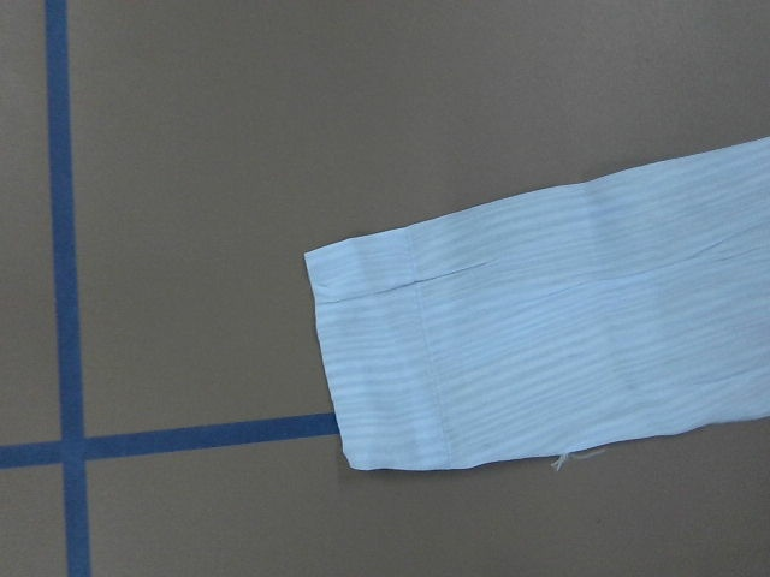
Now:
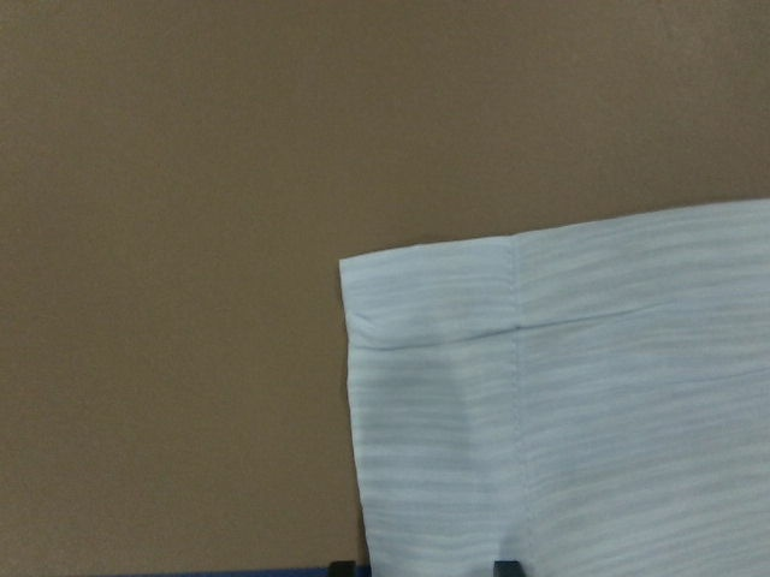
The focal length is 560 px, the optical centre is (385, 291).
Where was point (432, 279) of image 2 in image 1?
[359, 258]
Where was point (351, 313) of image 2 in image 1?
[315, 283]
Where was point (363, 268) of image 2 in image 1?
[318, 256]
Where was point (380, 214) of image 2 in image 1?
[324, 223]
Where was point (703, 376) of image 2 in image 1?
[533, 298]
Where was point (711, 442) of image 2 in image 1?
[544, 338]
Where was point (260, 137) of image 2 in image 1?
[247, 185]
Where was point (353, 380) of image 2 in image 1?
[319, 324]
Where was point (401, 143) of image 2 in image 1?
[331, 179]
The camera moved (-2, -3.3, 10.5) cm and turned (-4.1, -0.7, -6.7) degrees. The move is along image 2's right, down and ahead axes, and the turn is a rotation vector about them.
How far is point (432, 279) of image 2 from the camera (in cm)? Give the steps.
In image 1: (359, 258)
Lens distortion: small
With the camera's turn undone = (359, 258) rotated by (4.1, 0.7, 6.7) degrees = (372, 215)
Shift in y = 215 − 279 = -64 px
Pixels from centre = 215 − 291 = -76 px
Depth = (focal length × move down − pixels from centre × move ahead) ÷ shift = (560 × (-3.3) − (-76) × 10.5) ÷ (-64) = (-1848 − (-798)) ÷ (-64) = -1050 ÷ (-64) = 16.4 cm
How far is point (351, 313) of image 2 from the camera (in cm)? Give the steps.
In image 1: (315, 283)
Lens distortion: small
With the camera's turn undone = (315, 283) rotated by (4.1, 0.7, 6.7) degrees = (325, 235)
Shift in y = 235 − 313 = -78 px
Pixels from centre = 235 − 291 = -56 px
Depth = (focal length × move down − pixels from centre × move ahead) ÷ shift = (560 × (-3.3) − (-56) × 10.5) ÷ (-78) = (-1848 − (-588)) ÷ (-78) = -1260 ÷ (-78) = 16.2 cm
